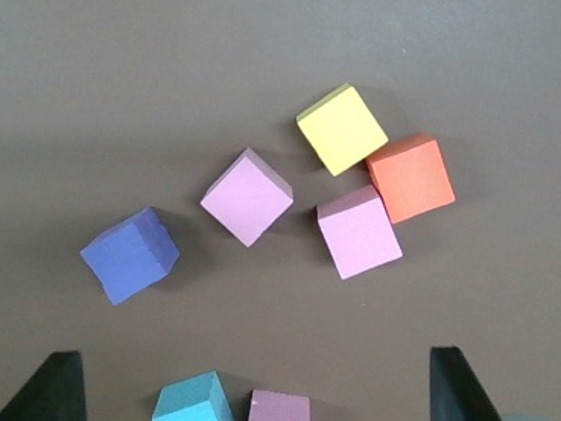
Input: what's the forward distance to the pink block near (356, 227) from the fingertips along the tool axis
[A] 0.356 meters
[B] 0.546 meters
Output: A
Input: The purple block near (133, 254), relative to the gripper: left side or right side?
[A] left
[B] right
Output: A
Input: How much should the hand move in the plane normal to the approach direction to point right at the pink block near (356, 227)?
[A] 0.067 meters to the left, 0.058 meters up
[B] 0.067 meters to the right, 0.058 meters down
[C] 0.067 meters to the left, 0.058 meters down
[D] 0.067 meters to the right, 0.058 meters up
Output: B
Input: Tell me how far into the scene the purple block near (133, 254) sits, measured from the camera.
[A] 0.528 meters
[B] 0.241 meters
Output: A
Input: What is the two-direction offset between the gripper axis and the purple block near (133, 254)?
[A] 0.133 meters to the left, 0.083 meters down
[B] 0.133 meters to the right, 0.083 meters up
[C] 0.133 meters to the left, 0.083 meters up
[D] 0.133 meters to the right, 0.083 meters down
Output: A
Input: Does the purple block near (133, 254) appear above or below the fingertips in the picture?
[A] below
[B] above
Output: B
